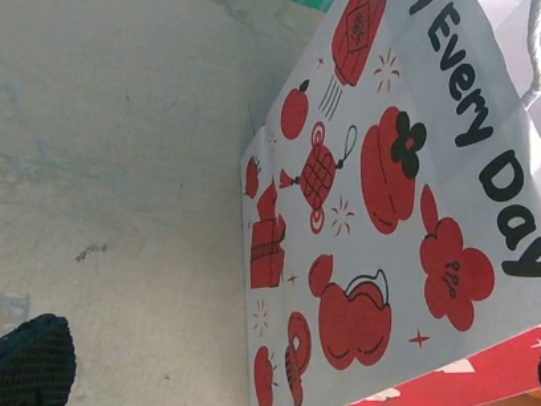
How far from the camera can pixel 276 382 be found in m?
0.317

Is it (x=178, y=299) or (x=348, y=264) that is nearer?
(x=348, y=264)

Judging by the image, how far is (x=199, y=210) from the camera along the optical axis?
1.314 feet

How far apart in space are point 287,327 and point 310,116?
0.415 ft

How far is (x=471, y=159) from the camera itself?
0.583 feet

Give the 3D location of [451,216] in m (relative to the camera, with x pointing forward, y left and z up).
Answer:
(0.188, -0.067, -0.005)

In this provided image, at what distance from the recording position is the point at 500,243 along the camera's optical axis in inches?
6.53

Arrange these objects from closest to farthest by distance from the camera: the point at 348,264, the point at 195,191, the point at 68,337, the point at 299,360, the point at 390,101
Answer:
the point at 68,337 → the point at 390,101 → the point at 348,264 → the point at 299,360 → the point at 195,191

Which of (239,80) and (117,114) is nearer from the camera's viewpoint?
(117,114)

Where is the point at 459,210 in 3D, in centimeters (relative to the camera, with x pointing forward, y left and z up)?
(18.4, -6.8, -0.3)

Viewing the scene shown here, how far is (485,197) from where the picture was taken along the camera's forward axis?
171 mm

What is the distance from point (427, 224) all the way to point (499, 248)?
38mm

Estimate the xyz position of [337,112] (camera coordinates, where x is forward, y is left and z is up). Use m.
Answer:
(0.279, -0.037, 0.050)

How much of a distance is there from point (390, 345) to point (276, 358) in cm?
11.5

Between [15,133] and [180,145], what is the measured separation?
119 mm

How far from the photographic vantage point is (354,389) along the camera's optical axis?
0.795 ft

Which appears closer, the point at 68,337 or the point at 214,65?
the point at 68,337

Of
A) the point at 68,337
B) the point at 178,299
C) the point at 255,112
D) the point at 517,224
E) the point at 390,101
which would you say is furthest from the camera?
the point at 255,112

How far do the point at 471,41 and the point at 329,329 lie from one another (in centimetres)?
15.7

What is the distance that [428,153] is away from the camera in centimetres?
20.1

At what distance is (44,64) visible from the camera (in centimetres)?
40.6

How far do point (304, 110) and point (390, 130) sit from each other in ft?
0.334

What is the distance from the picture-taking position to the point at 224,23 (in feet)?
1.670
